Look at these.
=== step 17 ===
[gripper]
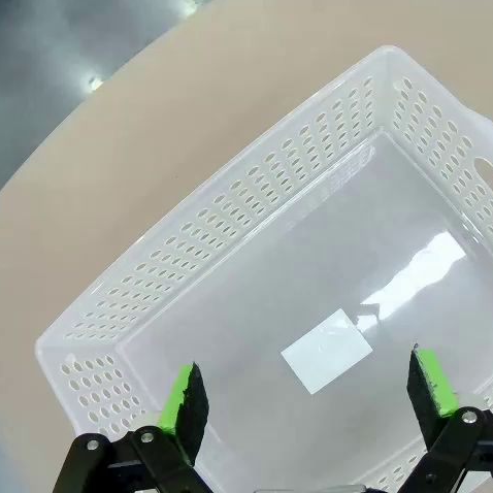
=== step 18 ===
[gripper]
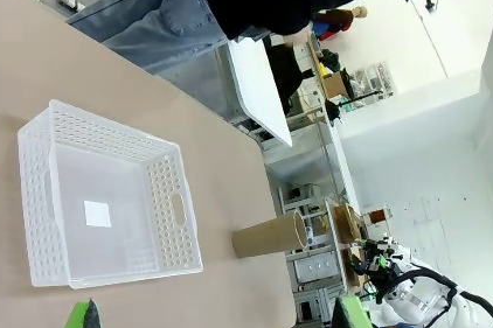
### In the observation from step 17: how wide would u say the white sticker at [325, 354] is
36 millimetres

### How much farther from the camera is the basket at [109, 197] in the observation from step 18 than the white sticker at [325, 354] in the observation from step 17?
377 millimetres

